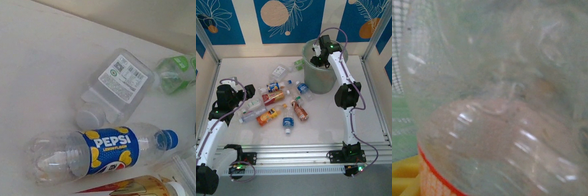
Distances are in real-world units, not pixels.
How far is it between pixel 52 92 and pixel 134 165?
162 mm

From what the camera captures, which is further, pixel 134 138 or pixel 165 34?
pixel 165 34

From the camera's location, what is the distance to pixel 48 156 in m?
0.282

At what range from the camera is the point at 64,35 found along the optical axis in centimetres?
49.7

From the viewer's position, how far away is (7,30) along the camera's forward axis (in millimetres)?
432

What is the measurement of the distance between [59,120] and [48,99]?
0.039 meters

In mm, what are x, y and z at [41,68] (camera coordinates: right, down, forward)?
(-92, -48, 421)

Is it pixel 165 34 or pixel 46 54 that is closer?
pixel 46 54

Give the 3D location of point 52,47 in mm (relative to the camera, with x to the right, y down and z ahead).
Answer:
(-81, -88, 460)

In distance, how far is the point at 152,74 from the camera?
1.512ft

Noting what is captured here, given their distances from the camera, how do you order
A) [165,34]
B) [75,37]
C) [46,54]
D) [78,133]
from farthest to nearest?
[165,34] > [75,37] > [46,54] > [78,133]

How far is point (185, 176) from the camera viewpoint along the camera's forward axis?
364 millimetres

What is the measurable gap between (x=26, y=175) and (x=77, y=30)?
0.316 meters

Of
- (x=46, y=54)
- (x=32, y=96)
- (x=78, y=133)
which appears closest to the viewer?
(x=78, y=133)

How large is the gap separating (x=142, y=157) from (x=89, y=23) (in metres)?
0.316

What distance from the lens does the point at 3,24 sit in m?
0.435

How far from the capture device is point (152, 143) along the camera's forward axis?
0.370 m

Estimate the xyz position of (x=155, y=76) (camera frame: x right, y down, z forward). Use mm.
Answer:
(101, -38, 487)

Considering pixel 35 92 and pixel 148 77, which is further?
pixel 148 77

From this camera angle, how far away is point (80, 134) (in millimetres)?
317

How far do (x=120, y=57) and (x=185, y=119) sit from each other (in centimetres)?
18.4

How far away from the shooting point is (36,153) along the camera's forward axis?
0.284 m

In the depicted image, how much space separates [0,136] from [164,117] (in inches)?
11.89
